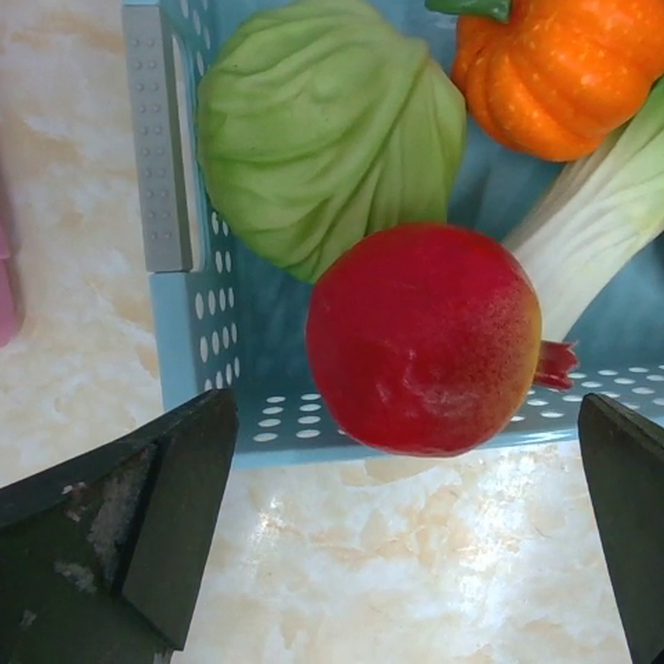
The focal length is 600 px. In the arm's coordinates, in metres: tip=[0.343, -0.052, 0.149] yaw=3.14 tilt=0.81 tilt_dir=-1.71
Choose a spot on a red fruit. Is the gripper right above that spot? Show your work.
Red fruit: pixel (430, 356)
Where the gripper would land: (397, 402)
Gap right in the picture ≈ 0.009 m
Gap up in the picture ≈ 0.013 m
Picture right, in the arm's axes = (cos(yaw), sin(yaw)) = (cos(3.14), sin(3.14)) = (-1.000, 0.002)
Picture up, in the arm's axes = (-sin(yaw), cos(yaw)) = (-0.002, -1.000)
Move = gap right × picture right + gap up × picture up = 0.009 × (-1.000, 0.002) + 0.013 × (-0.002, -1.000) = (-0.009, -0.013) m
New position = tip + move = (0.343, -0.052) + (-0.009, -0.013) = (0.334, -0.065) m
Distance to move = √((-0.009)² + (-0.013)²) = 0.016 m
Lined up (within 0.02 m)? 0.016 < 0.02, so yes
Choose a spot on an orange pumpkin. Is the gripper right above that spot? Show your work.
Orange pumpkin: pixel (558, 69)
Where the gripper would land: (397, 402)
Gap right in the picture ≈ 0.056 m
Gap up in the picture ≈ 0.100 m
Picture right, in the arm's axes = (cos(yaw), sin(yaw)) = (cos(3.14), sin(3.14)) = (-1.000, 0.002)
Picture up, in the arm's axes = (-sin(yaw), cos(yaw)) = (-0.002, -1.000)
Move = gap right × picture right + gap up × picture up = 0.056 × (-1.000, 0.002) + 0.100 × (-0.002, -1.000) = (-0.056, -0.100) m
New position = tip + move = (0.343, -0.052) + (-0.056, -0.100) = (0.287, -0.152) m
Distance to move = √((-0.056)² + (-0.100)²) = 0.115 m
Lined up (within 0.02 m)? 0.115 ≥ 0.02, so no
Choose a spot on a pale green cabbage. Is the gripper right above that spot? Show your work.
Pale green cabbage: pixel (329, 103)
Where the gripper would land: (397, 402)
Gap right in the picture ≈ -0.016 m
Gap up in the picture ≈ 0.086 m
Picture right, in the arm's axes = (cos(yaw), sin(yaw)) = (cos(3.14), sin(3.14)) = (-1.000, 0.002)
Picture up, in the arm's axes = (-sin(yaw), cos(yaw)) = (-0.002, -1.000)
Move = gap right × picture right + gap up × picture up = -0.016 × (-1.000, 0.002) + 0.086 × (-0.002, -1.000) = (0.016, -0.086) m
New position = tip + move = (0.343, -0.052) + (0.016, -0.086) = (0.359, -0.138) m
Distance to move = √(0.016² + (-0.086)²) = 0.087 m
Lined up (within 0.02 m)? 0.087 ≥ 0.02, so no
